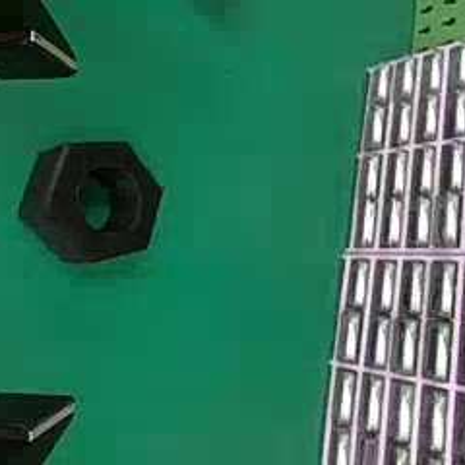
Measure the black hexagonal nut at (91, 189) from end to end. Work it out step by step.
Real size ~ 8.5 cm
Edge pixels: (91, 144), (91, 262)
Size in the image = 262 - 144 = 118 px
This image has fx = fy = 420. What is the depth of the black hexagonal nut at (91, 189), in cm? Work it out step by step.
Depth = focal length * real size / size in the image = 420 * 8.5 / 118 = 30.3 cm
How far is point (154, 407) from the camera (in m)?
0.395
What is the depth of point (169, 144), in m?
0.411
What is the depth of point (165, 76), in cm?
40.9
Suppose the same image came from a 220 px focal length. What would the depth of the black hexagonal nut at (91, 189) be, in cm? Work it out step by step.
Depth = focal length * real size / size in the image = 220 * 8.5 / 118 = 15.8 cm
